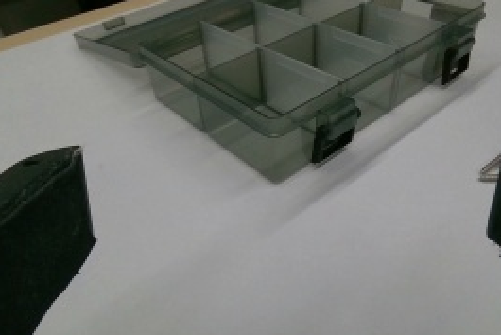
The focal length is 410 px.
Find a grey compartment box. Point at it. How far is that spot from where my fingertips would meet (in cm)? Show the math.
Where the fingertips would meet: pixel (298, 182), depth ≈ 11.2 cm
Grey compartment box: pixel (284, 57), depth ≈ 22.9 cm
Forward = object depth - fingertip depth = 22.9 - 11.2 = 11.7 cm
Right of the fingertips ≈ 0.4 cm
Down from the fingertips ≈ -6.3 cm
Straight-line distance = √(forward² + right² + down²) = √(11.7² + 0.4² + (-6.3)²) = 13.3 cm
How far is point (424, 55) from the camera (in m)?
0.246
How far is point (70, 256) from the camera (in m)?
0.080
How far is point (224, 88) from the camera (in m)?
0.238
